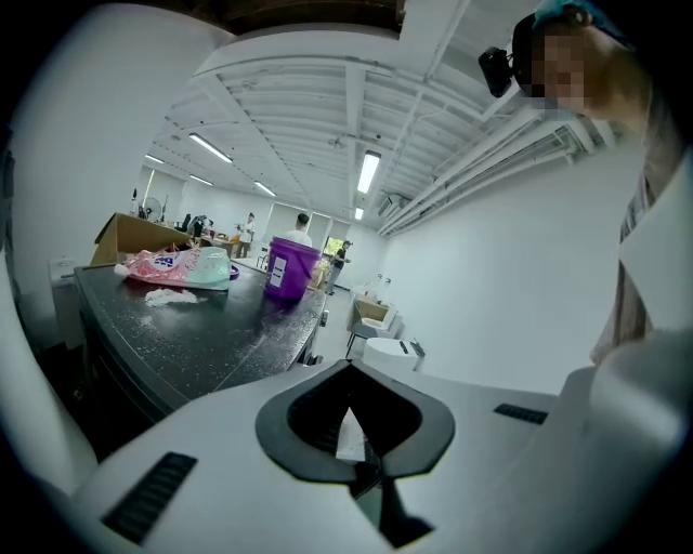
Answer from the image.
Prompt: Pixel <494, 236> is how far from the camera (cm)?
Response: 121.6cm

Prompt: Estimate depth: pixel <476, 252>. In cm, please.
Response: 142.6cm

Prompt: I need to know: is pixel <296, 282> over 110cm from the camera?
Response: No

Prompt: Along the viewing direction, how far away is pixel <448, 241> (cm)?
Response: 199.1cm

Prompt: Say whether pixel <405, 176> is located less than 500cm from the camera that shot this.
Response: Yes

